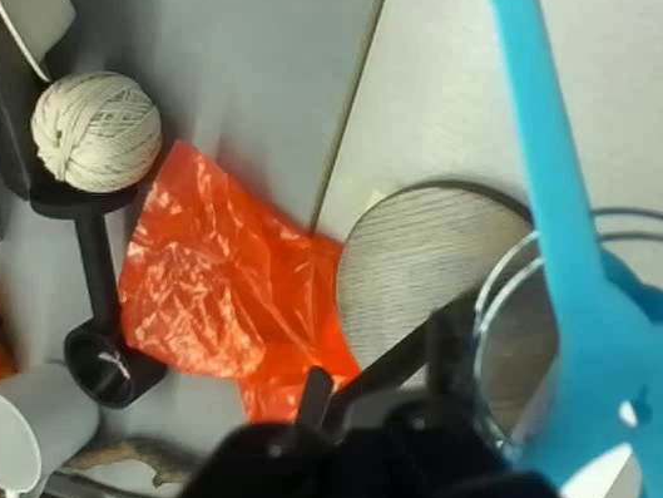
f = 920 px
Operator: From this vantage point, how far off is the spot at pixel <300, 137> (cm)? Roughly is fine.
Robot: approx. 61 cm
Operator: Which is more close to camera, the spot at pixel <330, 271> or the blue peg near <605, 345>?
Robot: the blue peg near <605, 345>
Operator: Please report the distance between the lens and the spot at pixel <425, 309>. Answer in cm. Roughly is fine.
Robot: approx. 58 cm
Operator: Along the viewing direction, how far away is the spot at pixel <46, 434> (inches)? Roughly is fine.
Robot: approx. 30 in
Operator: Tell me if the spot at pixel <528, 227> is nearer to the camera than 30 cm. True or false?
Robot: false
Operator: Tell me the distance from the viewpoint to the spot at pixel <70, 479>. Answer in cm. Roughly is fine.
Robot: approx. 85 cm
